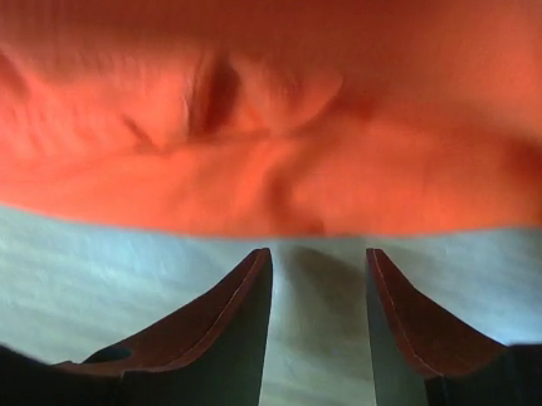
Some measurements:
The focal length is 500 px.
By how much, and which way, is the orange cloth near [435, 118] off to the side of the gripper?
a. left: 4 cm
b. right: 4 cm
b.

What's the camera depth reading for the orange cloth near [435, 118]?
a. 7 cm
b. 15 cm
b.

